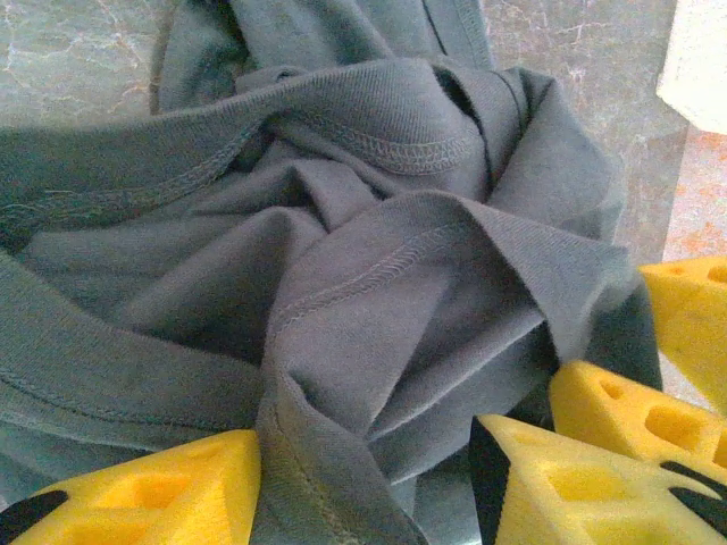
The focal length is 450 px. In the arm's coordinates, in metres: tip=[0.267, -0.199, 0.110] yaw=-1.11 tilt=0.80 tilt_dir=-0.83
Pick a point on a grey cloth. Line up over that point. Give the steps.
Grey cloth: at (347, 252)
Where the gripper would land: (363, 438)
Error right in the picture ≈ 0.011 m (as if seen from straight overhead; perspective puts the point's pixel left of the landing spot)
Error up in the picture ≈ 0.036 m
Picture right, in the arm's axes = (cos(yaw), sin(yaw)) = (cos(-1.11), sin(-1.11)) = (0.445, -0.896)
Picture up, in the arm's axes = (-sin(yaw), cos(yaw)) = (0.896, 0.445)
Move = error right × picture right + error up × picture up = 0.011 × (0.445, -0.896) + 0.036 × (0.896, 0.445) = (0.037, 0.006) m
Target = tip + move = (0.267, -0.199) + (0.037, 0.006) = (0.304, -0.193) m
Length of the move = √(0.037² + 0.006²) = 0.037 m
Lined up before the move (within 0.02 m)? 0.037 ≥ 0.02, so no
